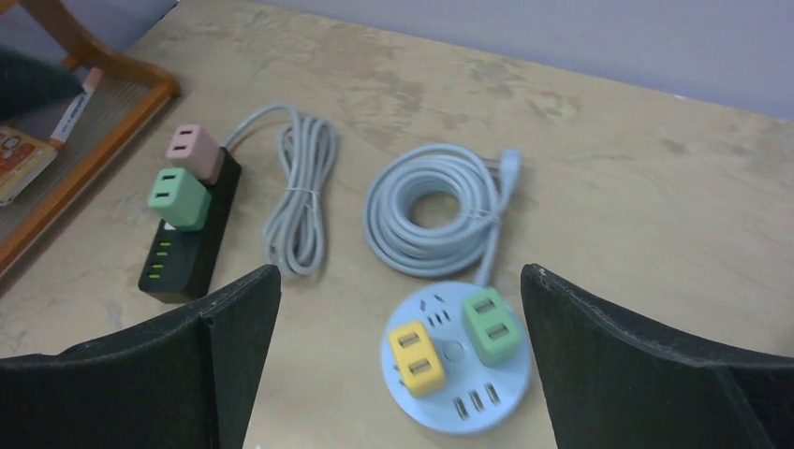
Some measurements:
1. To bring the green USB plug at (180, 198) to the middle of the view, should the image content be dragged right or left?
right
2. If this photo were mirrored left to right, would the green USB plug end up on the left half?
no
